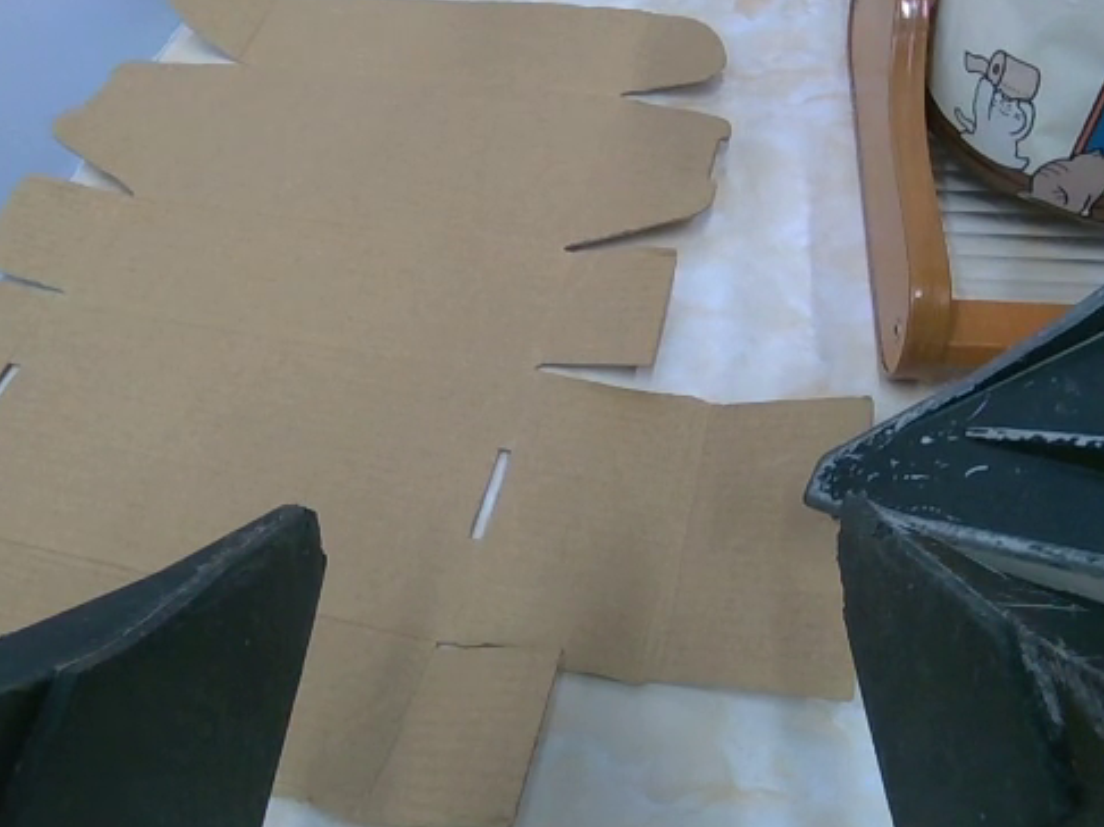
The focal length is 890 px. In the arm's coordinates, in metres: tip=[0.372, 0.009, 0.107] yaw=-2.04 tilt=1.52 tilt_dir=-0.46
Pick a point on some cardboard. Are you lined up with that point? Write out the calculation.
Cardboard: pixel (325, 296)
Where the gripper would land, going straight down: (599, 707)
Offset right in the image ≈ -0.092 m
Offset up in the image ≈ 0.140 m
Image right, in the arm's axes = (cos(yaw), sin(yaw)) = (cos(-2.04), sin(-2.04)) = (-0.452, -0.892)
Image up, in the arm's axes = (-sin(yaw), cos(yaw)) = (0.892, -0.452)
Move = offset right * image right + offset up * image up = -0.092 * (-0.452, -0.892) + 0.140 * (0.892, -0.452) = (0.166, 0.019) m
Target = tip + move = (0.372, 0.009) + (0.166, 0.019) = (0.538, 0.028) m
Distance to move = sqrt(0.166^2 + 0.019^2) = 0.167 m
Lined up (within 0.02 m)? 0.167 >= 0.02, so no
